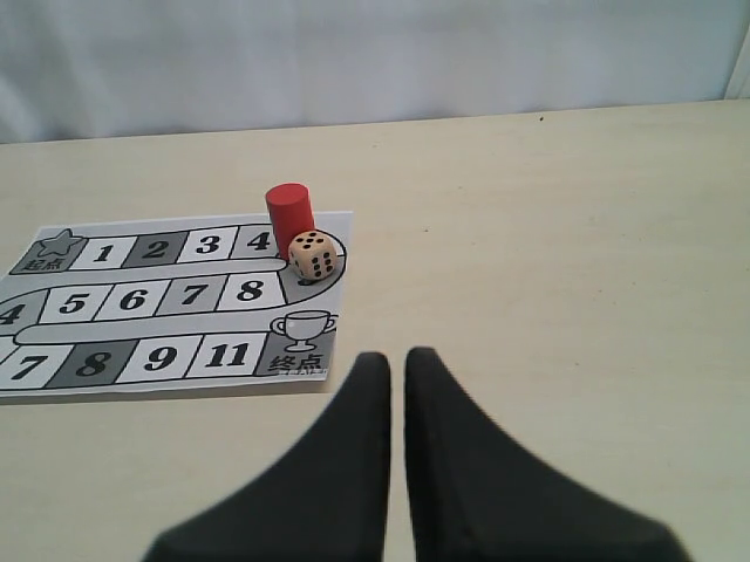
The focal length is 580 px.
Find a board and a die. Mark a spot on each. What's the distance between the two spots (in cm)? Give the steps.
Board: at (170, 303), depth ≈ 44.2 cm
Die: at (313, 258), depth ≈ 43.6 cm
Offset in the image plane ≈ 11.5 cm
Depth offset = 44.2 − 43.6 = 0.6 cm
Straight-line distance = √(offset in the image plane² + depth offset²) = √(11.5² + 0.6²) = 11.5 cm
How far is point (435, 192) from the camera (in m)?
0.539
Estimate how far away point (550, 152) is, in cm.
58.0
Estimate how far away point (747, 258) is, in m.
0.418
